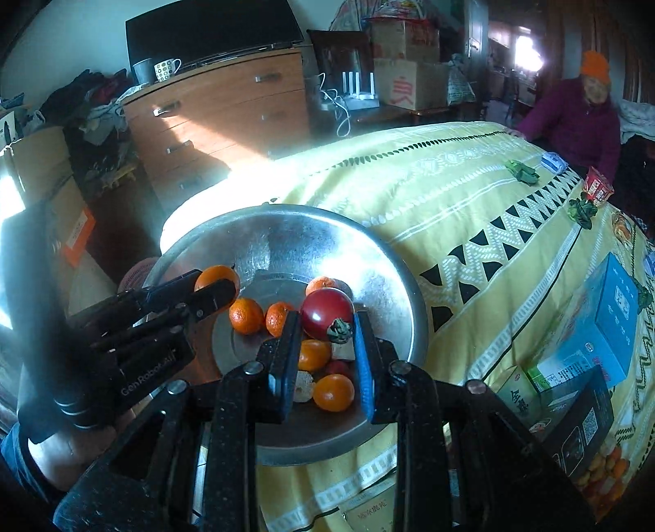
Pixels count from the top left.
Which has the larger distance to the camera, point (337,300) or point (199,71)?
Point (199,71)
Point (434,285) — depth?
315 millimeters
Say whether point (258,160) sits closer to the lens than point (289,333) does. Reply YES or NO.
NO
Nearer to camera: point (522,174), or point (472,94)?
Point (522,174)
